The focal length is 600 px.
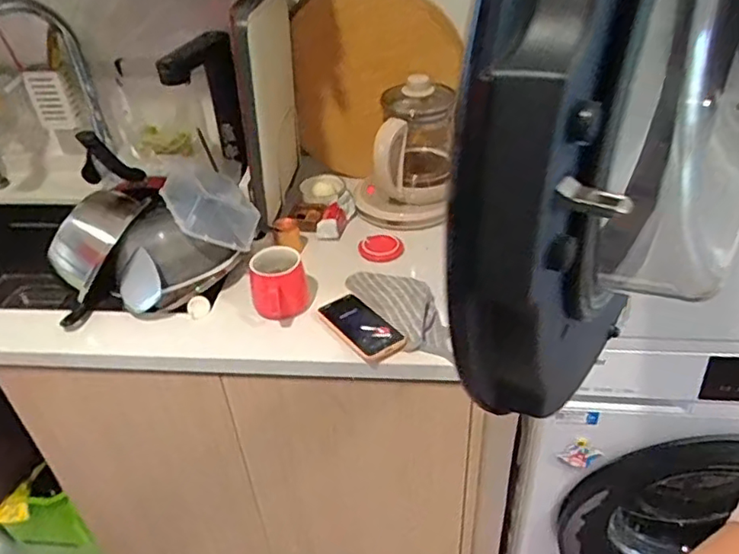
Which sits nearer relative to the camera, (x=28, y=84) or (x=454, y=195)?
(x=454, y=195)

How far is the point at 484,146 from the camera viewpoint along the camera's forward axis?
8.84 inches

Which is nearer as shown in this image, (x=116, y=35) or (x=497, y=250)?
(x=497, y=250)

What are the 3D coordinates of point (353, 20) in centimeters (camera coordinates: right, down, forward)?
(-3.1, -49.3, 114.9)

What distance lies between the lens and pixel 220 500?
47.11 inches

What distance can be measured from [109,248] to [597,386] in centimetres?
80.9

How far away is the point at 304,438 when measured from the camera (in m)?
1.043

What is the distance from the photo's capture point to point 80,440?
109.9cm

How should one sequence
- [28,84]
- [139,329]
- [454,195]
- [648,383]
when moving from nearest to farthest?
[454,195], [648,383], [139,329], [28,84]

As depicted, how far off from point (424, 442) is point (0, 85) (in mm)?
1102

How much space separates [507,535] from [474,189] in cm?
130.5

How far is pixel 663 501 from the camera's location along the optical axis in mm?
1156

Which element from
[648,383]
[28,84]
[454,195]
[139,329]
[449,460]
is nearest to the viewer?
[454,195]

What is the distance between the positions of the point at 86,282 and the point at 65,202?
473 mm

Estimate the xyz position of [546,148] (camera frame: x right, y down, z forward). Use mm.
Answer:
(68, -49, 228)

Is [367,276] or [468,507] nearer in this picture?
[367,276]

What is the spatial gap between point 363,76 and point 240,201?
0.395 m

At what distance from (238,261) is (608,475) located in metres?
0.715

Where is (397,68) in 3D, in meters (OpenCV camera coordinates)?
(0.054, -0.404, 1.161)

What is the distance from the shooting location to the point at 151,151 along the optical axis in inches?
47.17

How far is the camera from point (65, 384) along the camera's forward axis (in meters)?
0.988

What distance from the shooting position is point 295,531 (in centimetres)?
124.4

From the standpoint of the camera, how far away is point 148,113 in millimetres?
1276
